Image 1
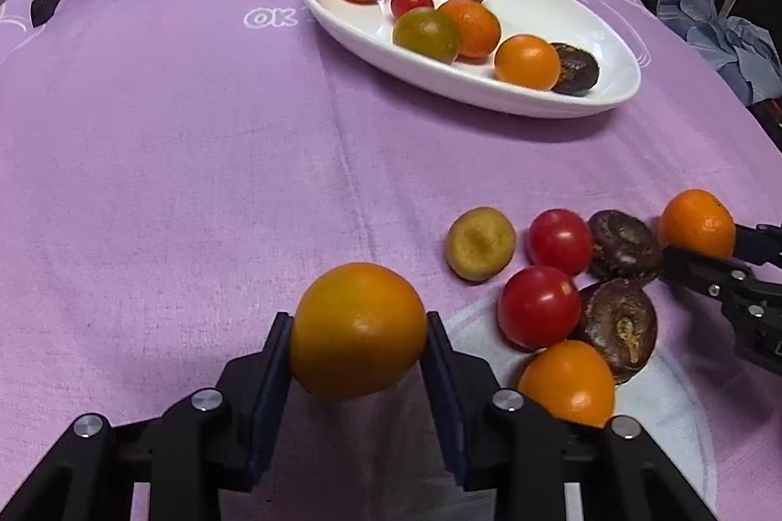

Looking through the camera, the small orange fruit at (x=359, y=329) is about 9.6 cm away.
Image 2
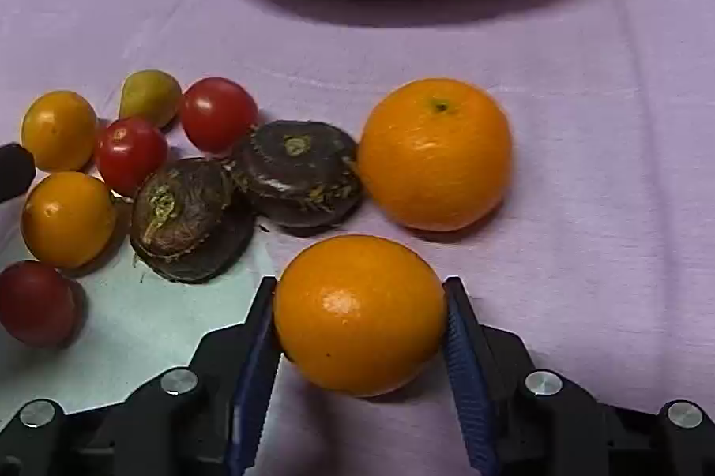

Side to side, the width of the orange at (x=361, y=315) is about 3.8 cm.
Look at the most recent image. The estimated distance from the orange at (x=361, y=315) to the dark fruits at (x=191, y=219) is 7.0 cm.
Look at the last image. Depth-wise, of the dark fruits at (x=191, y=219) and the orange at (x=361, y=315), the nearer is the orange.
